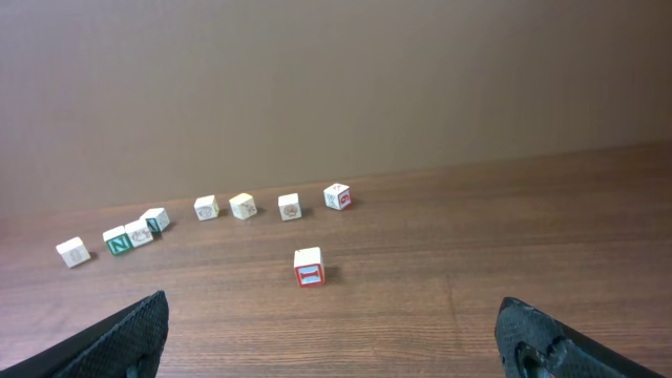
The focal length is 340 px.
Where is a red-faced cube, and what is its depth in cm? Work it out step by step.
Pixel: (337, 193)
Endpoints: (324, 198), (349, 195)
Size in pixels = √((349 − 324)² + (198 − 195)²) = 25 px
Actual size ≈ 3.9 cm
Distance from the camera = focal length × actual size ÷ size in pixels = 340 × 3.9 ÷ 25 = 53.0 cm
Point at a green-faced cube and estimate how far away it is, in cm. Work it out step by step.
Pixel: (118, 240)
Endpoints: (111, 229), (123, 252)
Size in pixels = √((123 − 111)² + (252 − 229)²) = 26 px
Actual size ≈ 4.1 cm
Distance from the camera = focal length × actual size ÷ size in pixels = 340 × 4.1 ÷ 26 = 53.6 cm
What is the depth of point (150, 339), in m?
0.087
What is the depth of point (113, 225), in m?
0.612
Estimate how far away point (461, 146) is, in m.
0.586
